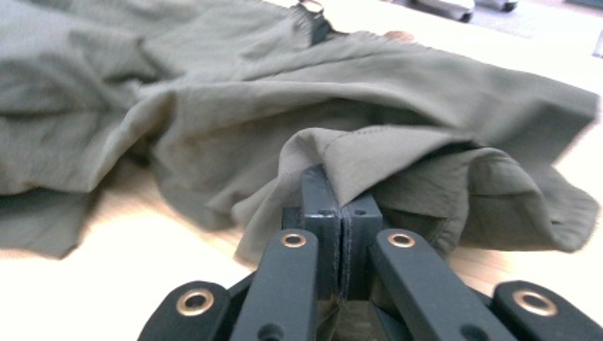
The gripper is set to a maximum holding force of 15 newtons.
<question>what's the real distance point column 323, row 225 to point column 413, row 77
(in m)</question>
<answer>0.093 meters.</answer>
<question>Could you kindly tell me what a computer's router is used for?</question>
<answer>Directing data between networks</answer>
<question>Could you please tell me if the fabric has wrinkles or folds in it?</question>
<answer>Yes, the fabric is visibly wrinkled and folded.</answer>
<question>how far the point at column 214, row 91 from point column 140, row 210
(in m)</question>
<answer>0.116 meters.</answer>
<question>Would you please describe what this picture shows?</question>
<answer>A black two-fingered gripper is pinching a piece of crumpled grey-green fabric that lies on a light-coloured surface.</answer>
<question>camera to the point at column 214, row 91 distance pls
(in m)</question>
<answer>0.156 meters.</answer>
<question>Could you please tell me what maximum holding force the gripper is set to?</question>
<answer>The gripper's maximum holding force is set to 15 newtons.</answer>
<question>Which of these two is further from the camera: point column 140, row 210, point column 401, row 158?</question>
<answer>Point column 140, row 210.</answer>
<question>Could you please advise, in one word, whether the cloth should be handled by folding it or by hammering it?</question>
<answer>Folding</answer>
